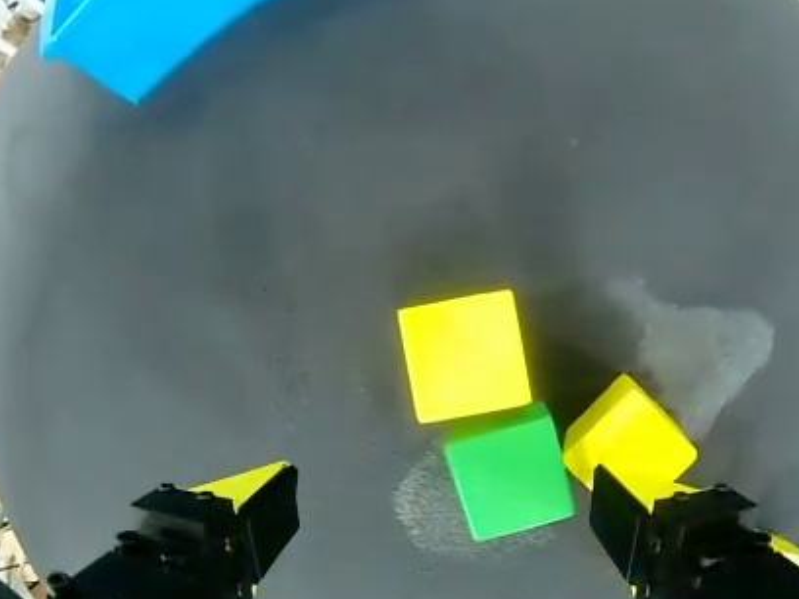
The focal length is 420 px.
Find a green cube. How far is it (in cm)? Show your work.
Position in the image: (510, 474)
Endpoints: (454, 488), (562, 457)
Span in the image = √((562 - 454)² + (488 - 457)²) = 112 px
Actual span ≈ 2.8 cm
Depth = focal length × actual span / span in the image = 420 × 2.8 / 112 = 10.5 cm
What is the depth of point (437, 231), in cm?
12.9
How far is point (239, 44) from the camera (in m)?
0.136
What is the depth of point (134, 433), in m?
0.134
